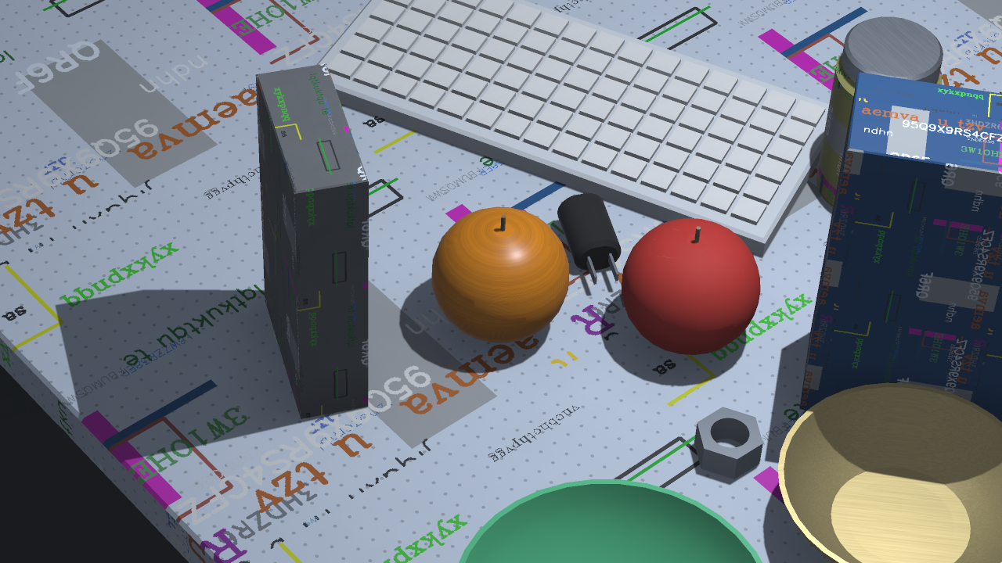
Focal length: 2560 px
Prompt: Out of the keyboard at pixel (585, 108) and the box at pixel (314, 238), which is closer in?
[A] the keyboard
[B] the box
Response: B

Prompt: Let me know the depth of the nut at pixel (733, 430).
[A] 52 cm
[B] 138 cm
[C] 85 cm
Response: B

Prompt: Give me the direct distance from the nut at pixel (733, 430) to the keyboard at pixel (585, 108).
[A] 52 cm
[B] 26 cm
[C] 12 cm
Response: B

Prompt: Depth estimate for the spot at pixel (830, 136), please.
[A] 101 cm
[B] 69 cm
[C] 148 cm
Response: C

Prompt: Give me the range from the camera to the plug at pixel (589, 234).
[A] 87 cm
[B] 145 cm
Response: B

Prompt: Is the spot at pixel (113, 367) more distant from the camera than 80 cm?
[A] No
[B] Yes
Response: B

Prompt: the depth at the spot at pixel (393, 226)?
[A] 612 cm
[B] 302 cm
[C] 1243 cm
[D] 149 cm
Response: D

